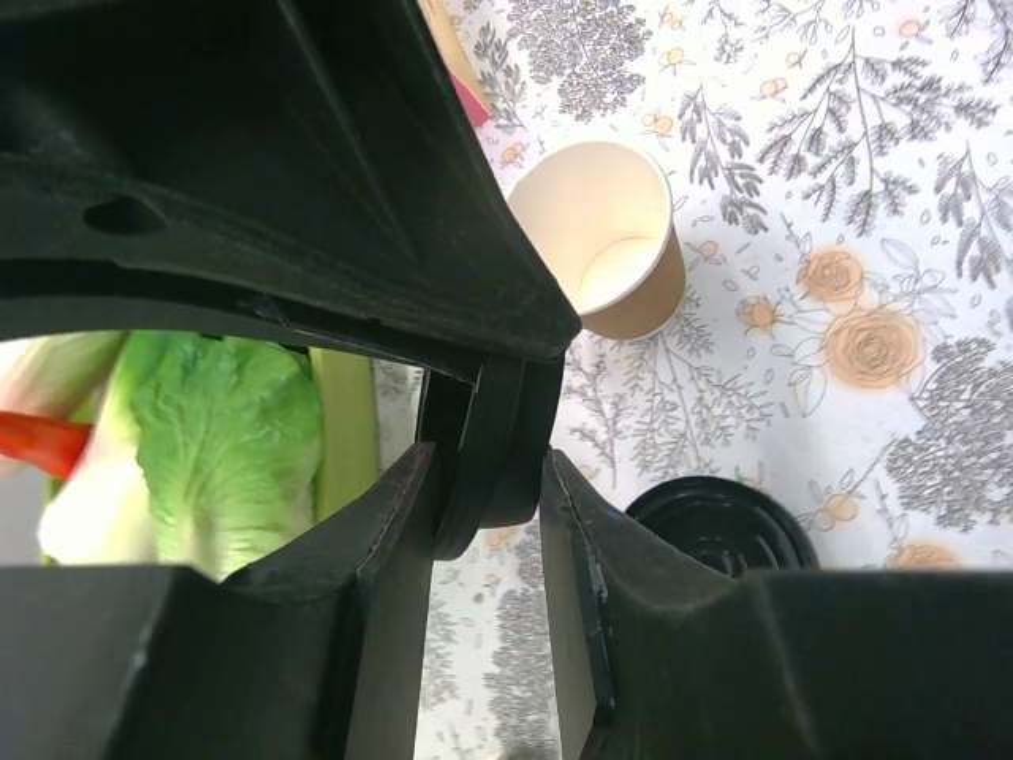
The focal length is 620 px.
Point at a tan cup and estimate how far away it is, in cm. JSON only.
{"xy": [592, 206], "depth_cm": 33.8}
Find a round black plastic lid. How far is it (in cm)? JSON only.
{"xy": [730, 526], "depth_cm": 26.9}
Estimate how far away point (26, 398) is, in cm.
38.6
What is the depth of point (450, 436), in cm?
14.1
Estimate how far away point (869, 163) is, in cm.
31.5
